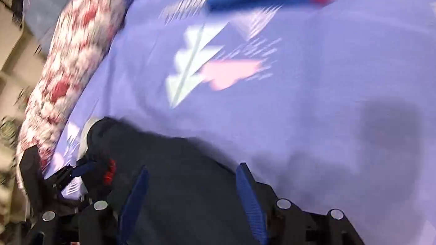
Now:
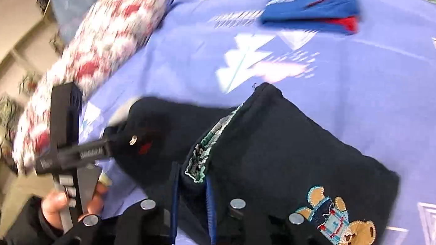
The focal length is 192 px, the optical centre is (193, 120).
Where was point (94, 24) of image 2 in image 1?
[61, 39]
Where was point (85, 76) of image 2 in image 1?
[59, 96]
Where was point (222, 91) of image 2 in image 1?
[170, 106]
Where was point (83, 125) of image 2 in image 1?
[67, 143]
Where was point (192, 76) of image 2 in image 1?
[145, 88]
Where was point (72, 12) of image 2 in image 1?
[46, 24]
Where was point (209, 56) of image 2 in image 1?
[160, 60]
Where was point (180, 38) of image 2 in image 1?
[136, 40]
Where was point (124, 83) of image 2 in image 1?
[94, 98]
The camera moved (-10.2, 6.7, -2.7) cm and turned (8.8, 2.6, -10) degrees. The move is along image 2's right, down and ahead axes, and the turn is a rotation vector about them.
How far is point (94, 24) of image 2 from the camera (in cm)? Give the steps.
Match in image 1: (61, 39)
Lens distortion: too large to triangulate
Estimated depth ≈ 63.0 cm
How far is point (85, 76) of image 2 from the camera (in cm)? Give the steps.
Match in image 1: (59, 96)
Lens distortion: too large to triangulate
Estimated depth ≈ 52.1 cm
